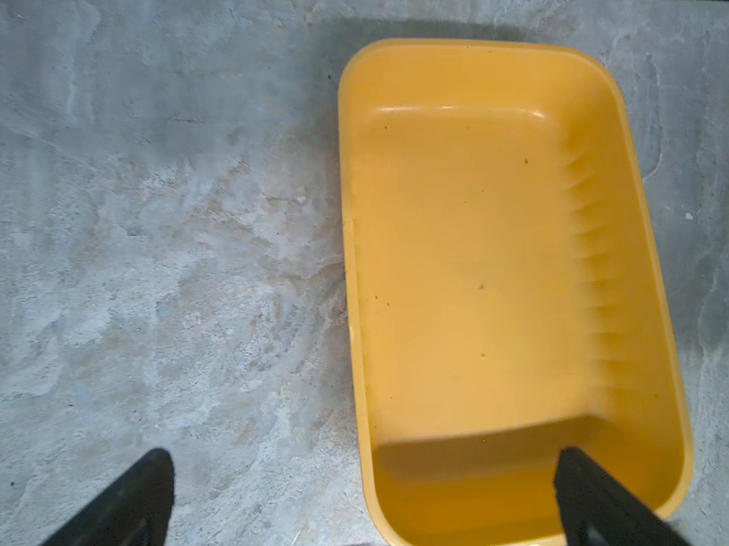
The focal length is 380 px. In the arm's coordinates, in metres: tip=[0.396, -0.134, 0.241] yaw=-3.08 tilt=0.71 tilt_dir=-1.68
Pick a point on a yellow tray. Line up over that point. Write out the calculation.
Yellow tray: pixel (515, 351)
Spot straight below the gripper: (324, 378)
Error right in the picture ≈ 0.169 m
Error up in the picture ≈ 0.019 m
Picture right, in the arm's axes = (cos(yaw), sin(yaw)) = (cos(-3.08), sin(-3.08)) = (-0.998, -0.062)
Picture up, in the arm's axes = (-sin(yaw), cos(yaw)) = (0.062, -0.998)
Move = error right × picture right + error up × picture up = 0.169 × (-0.998, -0.062) + 0.019 × (0.062, -0.998) = (-0.167, -0.029) m
New position = tip + move = (0.396, -0.134) + (-0.167, -0.029) = (0.229, -0.163) m
Distance to move = √((-0.167)² + (-0.029)²) = 0.169 m
Lined up to begin with (within 0.02 m)? 0.169 ≥ 0.02, so no
